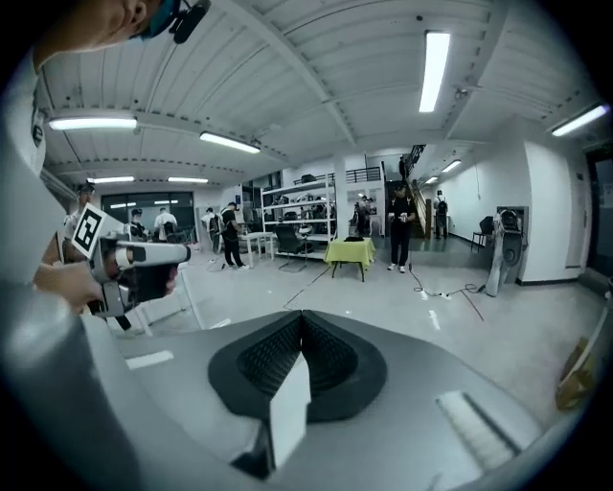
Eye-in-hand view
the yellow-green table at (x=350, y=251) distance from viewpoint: 3.033 m
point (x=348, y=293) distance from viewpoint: 2.659 m
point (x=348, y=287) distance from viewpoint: 2.912 m
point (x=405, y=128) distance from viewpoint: 2.887 m
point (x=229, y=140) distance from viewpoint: 2.651 m
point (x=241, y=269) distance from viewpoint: 4.205 m
